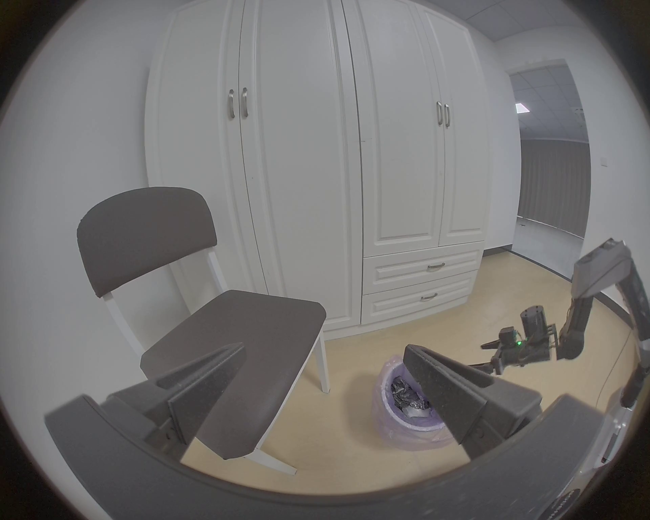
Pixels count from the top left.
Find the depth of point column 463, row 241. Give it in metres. 0.774
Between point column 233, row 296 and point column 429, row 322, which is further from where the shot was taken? point column 429, row 322
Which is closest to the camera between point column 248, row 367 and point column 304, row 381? point column 248, row 367
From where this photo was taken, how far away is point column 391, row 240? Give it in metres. 0.699
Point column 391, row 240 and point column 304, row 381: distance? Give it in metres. 0.698
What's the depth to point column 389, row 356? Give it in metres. 0.736
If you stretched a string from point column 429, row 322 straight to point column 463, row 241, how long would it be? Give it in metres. 0.492
